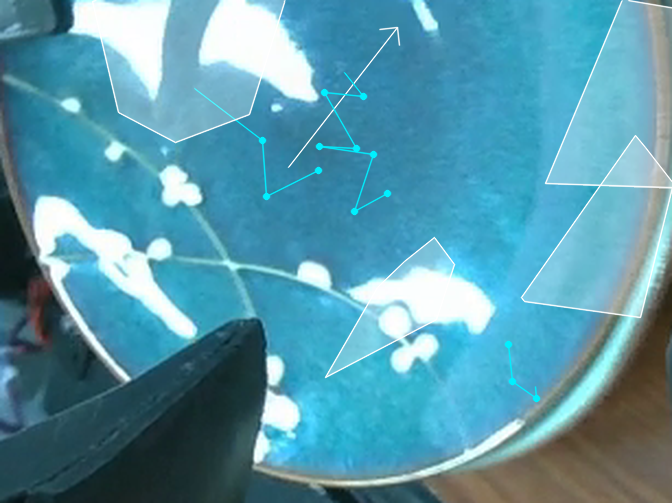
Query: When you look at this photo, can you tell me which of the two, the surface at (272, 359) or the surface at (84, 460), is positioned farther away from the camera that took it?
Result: the surface at (272, 359)
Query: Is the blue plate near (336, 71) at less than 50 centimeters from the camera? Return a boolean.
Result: true
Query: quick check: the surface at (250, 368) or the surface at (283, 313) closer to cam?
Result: the surface at (250, 368)
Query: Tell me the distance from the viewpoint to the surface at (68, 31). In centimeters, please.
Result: approx. 28.4 centimeters
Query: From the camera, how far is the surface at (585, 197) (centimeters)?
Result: approx. 19.9 centimeters
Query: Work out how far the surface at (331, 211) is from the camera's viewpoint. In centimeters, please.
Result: approx. 26.2 centimeters
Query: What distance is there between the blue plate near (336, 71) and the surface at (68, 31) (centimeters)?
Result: approx. 9.0 centimeters
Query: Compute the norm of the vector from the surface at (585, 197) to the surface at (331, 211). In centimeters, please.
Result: approx. 8.7 centimeters
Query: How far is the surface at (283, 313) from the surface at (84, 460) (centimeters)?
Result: approx. 18.1 centimeters
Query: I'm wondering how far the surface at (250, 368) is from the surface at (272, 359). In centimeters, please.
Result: approx. 12.7 centimeters
